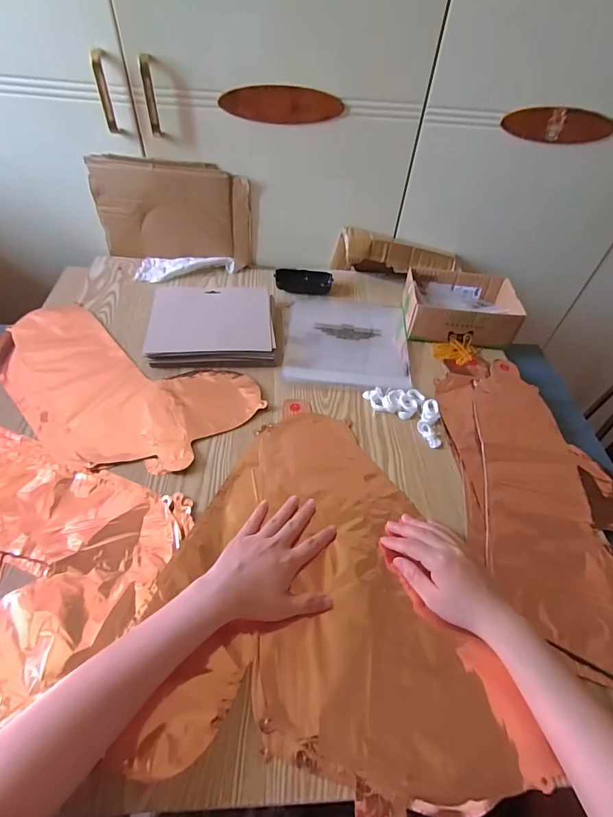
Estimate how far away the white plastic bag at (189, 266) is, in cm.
77.5
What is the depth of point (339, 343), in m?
0.692
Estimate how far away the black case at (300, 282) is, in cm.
77.6
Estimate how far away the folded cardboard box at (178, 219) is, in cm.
73.9
